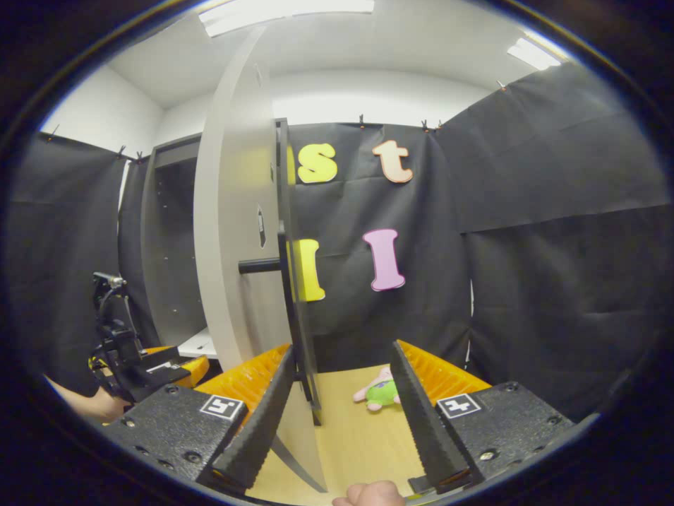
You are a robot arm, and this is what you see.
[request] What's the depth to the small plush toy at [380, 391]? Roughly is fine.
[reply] ~437 mm.
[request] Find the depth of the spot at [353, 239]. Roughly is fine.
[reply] ~804 mm.
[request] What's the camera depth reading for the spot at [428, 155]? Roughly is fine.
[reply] ~844 mm.
